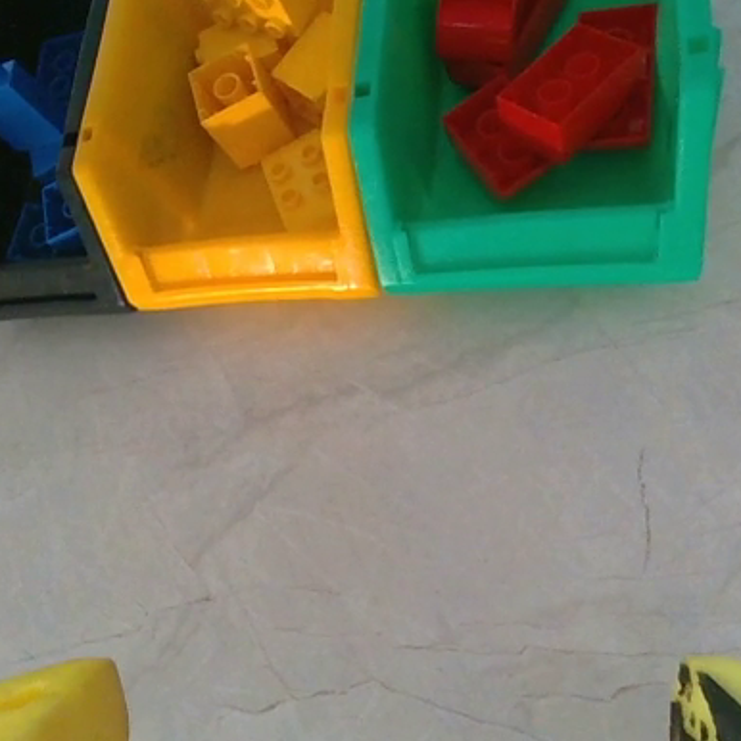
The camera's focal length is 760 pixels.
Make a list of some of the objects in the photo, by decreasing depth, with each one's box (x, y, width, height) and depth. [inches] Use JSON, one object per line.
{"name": "blue toy brick", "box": [36, 33, 47, 96], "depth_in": 16.3}
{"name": "blue toy brick", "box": [6, 203, 48, 58], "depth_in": 15.3}
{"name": "yellow toy brick", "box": [196, 25, 86, 44], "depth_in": 14.3}
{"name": "blue toy brick", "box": [42, 182, 39, 69], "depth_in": 14.1}
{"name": "yellow toy brick", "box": [261, 131, 75, 101], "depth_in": 13.5}
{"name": "yellow toy brick", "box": [273, 13, 59, 112], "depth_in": 13.4}
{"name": "yellow toy brick", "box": [188, 46, 106, 121], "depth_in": 13.2}
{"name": "red toy brick", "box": [443, 77, 108, 121], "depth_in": 12.2}
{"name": "red toy brick", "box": [580, 4, 78, 146], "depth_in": 11.6}
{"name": "red toy brick", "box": [497, 25, 152, 136], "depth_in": 11.1}

